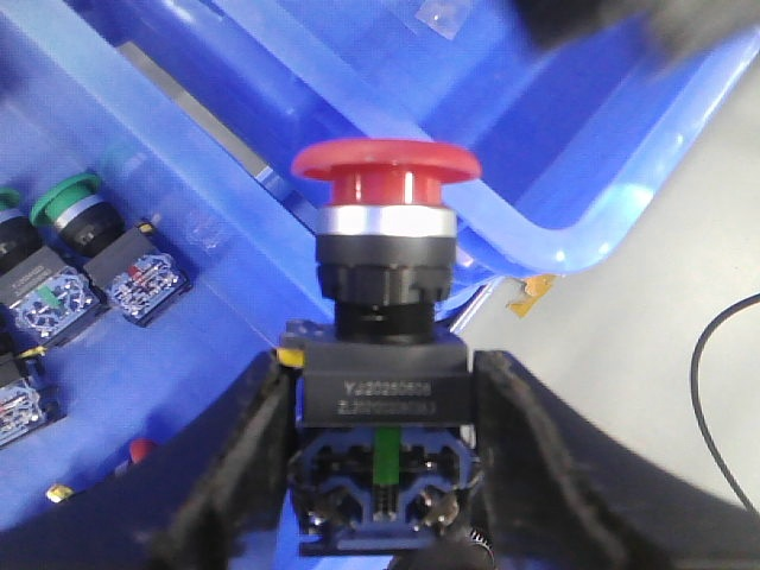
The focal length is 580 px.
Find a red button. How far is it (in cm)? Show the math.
Pixel: (385, 191)
Endpoints: (292, 172), (481, 172)
Apparent span = 481 - 292 = 189 px
Real span: about 3.5 cm
Distance = focal length * real span / apparent span = 580 * 3.5 / 189 = 10.7 cm
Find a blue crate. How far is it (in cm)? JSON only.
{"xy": [570, 239], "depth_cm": 19.4}
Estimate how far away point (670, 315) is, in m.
1.20
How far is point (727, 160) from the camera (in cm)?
131.9
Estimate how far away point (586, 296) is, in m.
1.20
